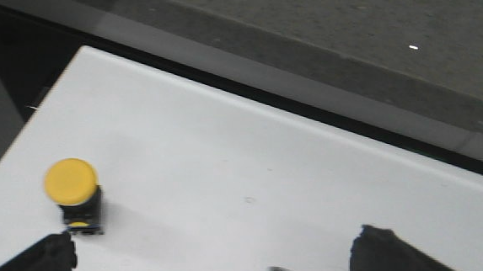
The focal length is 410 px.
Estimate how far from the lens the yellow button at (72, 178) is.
30.6 cm

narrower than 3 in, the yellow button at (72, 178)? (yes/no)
Yes

